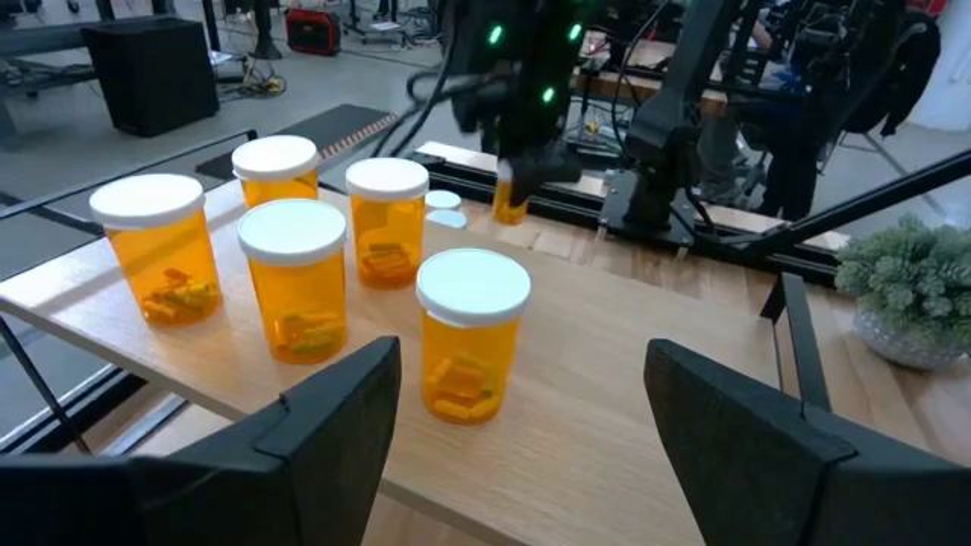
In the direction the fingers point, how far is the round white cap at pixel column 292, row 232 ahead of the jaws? 10.5 cm.
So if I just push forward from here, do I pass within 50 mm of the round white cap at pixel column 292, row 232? Nope.
